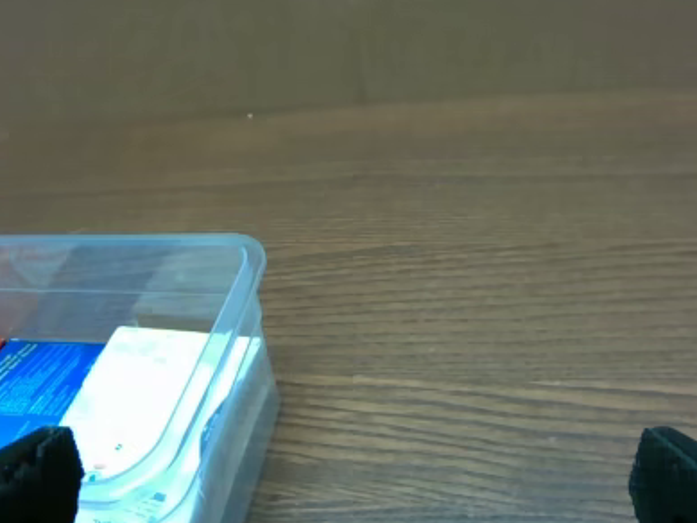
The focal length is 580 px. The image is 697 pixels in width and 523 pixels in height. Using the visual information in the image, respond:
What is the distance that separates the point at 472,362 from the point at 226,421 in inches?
5.44

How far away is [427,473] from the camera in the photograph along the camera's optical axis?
0.272 m

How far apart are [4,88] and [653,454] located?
2.576 ft

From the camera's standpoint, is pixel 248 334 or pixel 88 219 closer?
pixel 248 334

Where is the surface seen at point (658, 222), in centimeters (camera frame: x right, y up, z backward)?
(21.1, 2.6, -39.3)

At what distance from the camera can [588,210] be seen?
1.362 ft

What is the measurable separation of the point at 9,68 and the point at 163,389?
1.881ft

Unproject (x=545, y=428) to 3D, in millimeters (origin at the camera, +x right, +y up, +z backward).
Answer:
(95, -81, -281)

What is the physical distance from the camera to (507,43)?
1.822 ft

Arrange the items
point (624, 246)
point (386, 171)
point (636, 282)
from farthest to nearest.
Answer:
point (386, 171) → point (624, 246) → point (636, 282)

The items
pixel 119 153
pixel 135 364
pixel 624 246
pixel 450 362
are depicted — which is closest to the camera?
pixel 135 364

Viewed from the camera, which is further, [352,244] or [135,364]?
[352,244]

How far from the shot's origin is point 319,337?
13.90 inches

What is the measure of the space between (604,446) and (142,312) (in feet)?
0.784

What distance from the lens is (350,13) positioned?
0.561 metres

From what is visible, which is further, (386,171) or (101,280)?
(386,171)

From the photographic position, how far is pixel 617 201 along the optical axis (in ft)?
1.372

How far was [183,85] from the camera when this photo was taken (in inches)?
25.26

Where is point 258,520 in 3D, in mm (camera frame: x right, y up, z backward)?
(-41, -117, -266)

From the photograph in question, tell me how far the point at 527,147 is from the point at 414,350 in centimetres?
25.0

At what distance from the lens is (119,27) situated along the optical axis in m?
0.611

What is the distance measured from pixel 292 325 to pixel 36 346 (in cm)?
14.8

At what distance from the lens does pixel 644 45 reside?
1.755 feet
